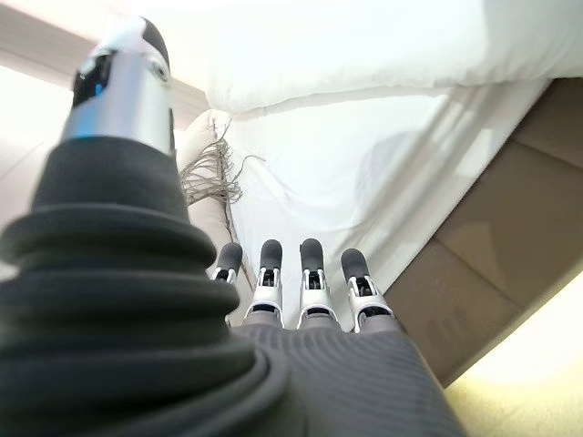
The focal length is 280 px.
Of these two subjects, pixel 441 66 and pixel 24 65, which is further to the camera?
pixel 24 65

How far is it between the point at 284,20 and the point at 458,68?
45.5 cm

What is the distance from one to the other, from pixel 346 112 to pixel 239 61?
51.4 centimetres

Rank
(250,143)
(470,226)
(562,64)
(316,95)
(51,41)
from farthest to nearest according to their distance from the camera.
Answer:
(51,41) > (250,143) > (316,95) > (470,226) > (562,64)

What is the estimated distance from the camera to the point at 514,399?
540 millimetres

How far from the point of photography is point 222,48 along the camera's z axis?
107.7 cm

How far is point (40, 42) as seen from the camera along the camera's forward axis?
2.26 metres

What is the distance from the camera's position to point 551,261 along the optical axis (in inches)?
15.97

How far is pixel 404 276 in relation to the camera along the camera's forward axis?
57.1 centimetres

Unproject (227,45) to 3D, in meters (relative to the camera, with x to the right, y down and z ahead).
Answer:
(-0.161, -0.576, 1.054)

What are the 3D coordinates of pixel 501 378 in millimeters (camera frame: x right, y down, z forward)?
(447, 341, 567)

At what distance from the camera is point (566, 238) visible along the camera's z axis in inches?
15.67

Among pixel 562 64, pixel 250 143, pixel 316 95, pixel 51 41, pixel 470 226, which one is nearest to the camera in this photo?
pixel 562 64

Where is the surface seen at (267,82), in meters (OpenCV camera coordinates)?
(-0.011, -0.333, 0.792)

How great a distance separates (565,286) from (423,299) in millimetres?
192

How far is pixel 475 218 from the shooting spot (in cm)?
49.0

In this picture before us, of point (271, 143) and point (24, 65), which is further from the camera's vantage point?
point (24, 65)

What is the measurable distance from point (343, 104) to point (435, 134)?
0.21 metres

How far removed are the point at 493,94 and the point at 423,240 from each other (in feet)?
0.85

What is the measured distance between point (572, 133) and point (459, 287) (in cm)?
27.5

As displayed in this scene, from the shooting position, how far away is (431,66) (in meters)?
0.41

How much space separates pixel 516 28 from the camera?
334 mm

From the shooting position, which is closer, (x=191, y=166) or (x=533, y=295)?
(x=533, y=295)
